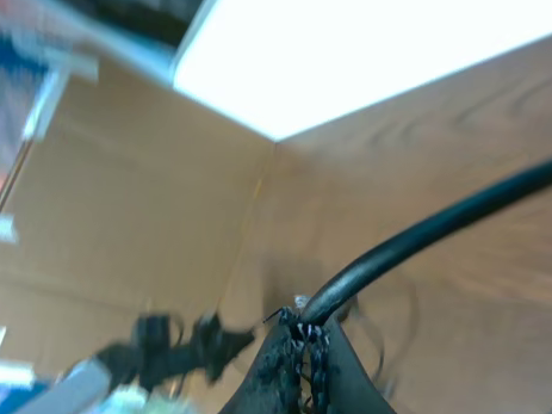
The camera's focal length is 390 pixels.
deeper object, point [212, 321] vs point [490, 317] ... point [212, 321]
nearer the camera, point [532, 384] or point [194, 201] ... point [532, 384]
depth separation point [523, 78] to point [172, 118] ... 61 centimeters
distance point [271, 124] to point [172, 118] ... 28 centimeters
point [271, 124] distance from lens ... 113 centimeters
